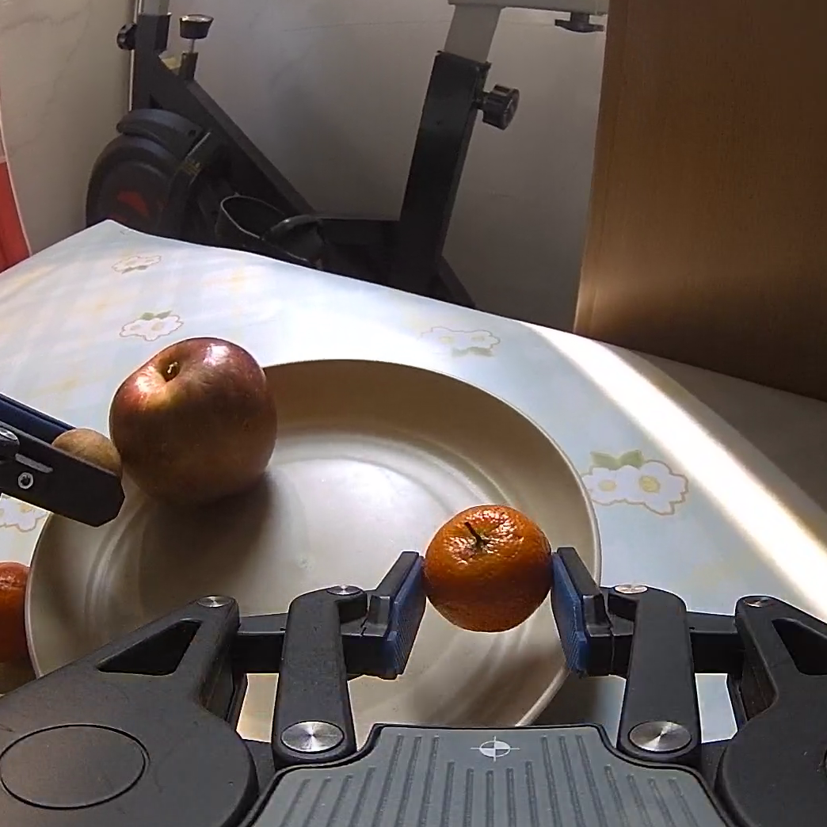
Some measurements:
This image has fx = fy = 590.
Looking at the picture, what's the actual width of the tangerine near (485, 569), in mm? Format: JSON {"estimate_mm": 27}
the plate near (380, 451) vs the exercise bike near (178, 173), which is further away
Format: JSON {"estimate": "exercise bike"}
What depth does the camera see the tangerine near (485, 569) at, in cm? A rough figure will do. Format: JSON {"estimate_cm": 12}
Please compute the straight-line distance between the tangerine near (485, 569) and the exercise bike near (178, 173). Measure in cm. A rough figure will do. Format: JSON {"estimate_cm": 95}
